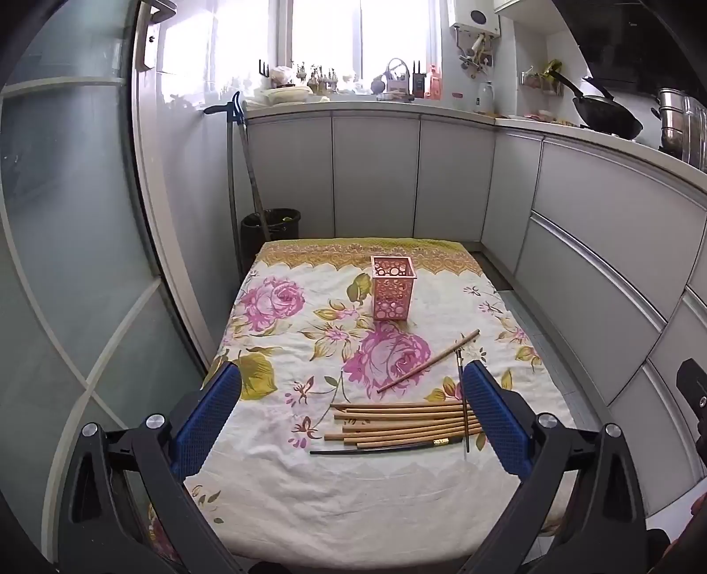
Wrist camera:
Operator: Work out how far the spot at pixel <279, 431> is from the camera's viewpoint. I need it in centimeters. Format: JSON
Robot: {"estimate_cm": 31.9}
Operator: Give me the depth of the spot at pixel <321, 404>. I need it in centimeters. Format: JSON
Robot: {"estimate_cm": 36.1}
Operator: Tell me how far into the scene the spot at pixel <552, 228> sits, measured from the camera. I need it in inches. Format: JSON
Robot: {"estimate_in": 31.1}
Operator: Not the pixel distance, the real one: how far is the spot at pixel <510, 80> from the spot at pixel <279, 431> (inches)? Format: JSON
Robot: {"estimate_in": 78.2}
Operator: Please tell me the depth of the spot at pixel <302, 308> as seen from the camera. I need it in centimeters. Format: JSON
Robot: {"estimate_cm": 54.7}
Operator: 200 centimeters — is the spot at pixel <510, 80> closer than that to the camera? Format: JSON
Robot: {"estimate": true}
